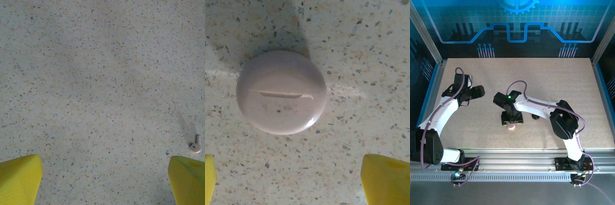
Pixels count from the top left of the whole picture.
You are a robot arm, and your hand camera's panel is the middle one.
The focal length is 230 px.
**Judging by the image, how wide do you think the round pink case at pixel (281, 92) is? No need to be exact.**
Maybe 5 cm.

**Depth to the round pink case at pixel (281, 92), please. No need to be exact.**
The depth is 12 cm.

